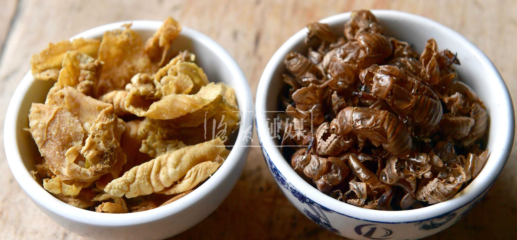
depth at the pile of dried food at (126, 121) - 27.5 cm
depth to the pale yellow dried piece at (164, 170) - 25.1 cm
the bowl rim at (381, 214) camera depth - 23.0 cm
